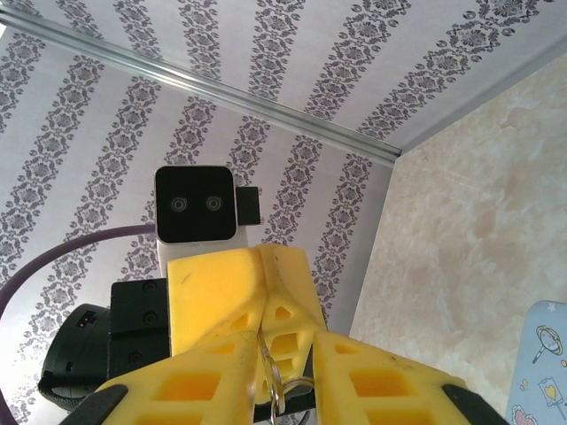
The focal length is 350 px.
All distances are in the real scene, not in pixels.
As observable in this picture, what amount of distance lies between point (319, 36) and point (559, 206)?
41.9 centimetres

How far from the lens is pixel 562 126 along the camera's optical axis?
363mm

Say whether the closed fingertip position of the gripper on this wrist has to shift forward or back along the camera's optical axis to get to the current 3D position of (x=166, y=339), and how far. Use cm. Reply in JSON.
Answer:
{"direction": "forward", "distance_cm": 6.3}

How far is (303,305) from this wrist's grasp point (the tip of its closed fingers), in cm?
1.6

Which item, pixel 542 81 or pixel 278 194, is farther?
pixel 278 194

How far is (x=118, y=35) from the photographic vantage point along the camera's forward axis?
745 millimetres

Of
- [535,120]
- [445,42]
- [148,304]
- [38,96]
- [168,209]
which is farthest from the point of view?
[38,96]

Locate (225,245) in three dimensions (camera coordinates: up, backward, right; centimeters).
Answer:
(-1.6, -19.2, -3.2)

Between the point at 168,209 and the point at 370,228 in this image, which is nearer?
the point at 168,209

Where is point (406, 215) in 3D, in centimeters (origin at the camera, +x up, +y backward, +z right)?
(0.1, -66.3, 23.3)

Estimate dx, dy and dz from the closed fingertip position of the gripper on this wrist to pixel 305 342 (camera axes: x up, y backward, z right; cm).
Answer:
(-0.6, -2.0, 0.6)

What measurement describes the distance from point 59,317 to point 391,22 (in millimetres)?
831

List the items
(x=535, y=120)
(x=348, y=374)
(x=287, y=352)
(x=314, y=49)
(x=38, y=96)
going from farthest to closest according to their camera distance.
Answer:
(x=38, y=96), (x=314, y=49), (x=535, y=120), (x=287, y=352), (x=348, y=374)

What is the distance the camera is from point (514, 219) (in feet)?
1.27

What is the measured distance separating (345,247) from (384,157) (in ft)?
0.79

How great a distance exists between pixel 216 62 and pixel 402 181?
46.4 centimetres

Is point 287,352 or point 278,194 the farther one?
point 278,194

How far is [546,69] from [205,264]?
49.5 cm

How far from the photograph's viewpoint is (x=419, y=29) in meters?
0.48

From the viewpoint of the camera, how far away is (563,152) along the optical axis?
0.35 metres

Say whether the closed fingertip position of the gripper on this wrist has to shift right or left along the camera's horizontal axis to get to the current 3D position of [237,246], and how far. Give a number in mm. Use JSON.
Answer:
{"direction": "left", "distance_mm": 26}

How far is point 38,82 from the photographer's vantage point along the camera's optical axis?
0.78 meters

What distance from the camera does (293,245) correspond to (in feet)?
2.67

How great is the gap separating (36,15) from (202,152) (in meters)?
0.47

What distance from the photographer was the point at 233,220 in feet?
0.63

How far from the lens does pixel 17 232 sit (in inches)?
29.02

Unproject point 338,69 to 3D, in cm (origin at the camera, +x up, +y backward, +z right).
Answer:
(26.6, -62.8, 10.0)
